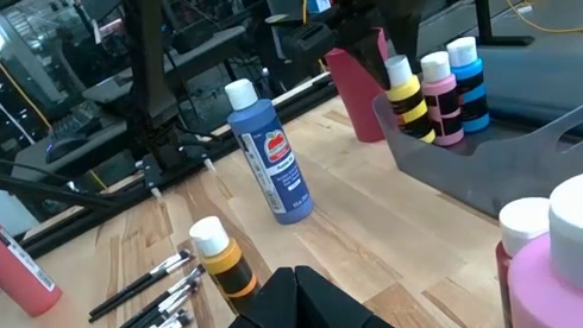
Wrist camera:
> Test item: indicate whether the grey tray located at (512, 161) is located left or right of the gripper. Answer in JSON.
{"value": "right"}
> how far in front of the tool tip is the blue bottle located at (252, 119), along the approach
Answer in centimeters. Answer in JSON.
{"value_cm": 29.8}
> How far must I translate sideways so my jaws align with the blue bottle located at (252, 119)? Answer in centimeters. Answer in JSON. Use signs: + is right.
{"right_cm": -2.2}
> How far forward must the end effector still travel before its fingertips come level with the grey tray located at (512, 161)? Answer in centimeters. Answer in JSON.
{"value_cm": 18.8}
